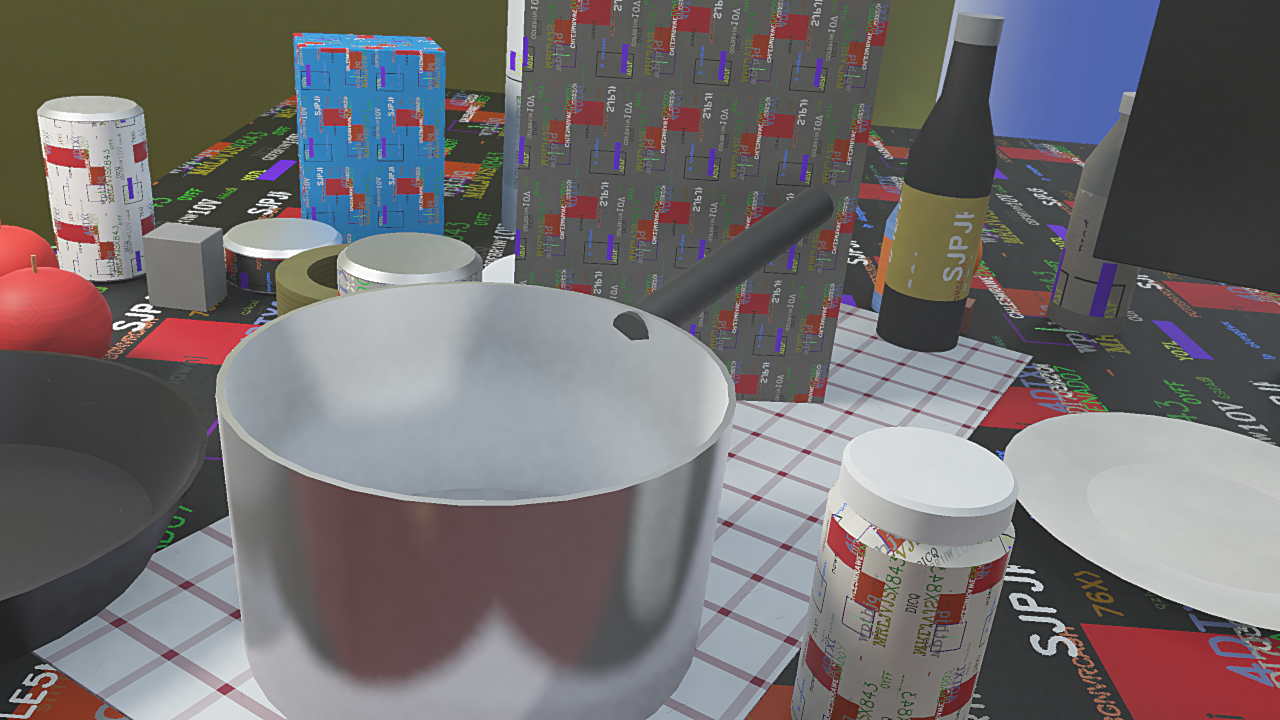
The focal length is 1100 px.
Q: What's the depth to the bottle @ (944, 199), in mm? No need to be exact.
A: ~746 millimeters
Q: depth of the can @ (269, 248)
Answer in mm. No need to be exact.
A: ~777 millimeters
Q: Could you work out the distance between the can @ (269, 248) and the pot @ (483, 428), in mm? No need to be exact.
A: ~313 millimeters
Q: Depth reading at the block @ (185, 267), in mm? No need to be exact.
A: ~739 millimeters
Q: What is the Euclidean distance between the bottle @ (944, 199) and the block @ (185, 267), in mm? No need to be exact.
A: ~516 millimeters
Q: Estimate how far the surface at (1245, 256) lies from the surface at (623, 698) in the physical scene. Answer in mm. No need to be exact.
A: ~565 millimeters
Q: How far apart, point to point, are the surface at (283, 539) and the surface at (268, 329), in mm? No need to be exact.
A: ~117 millimeters
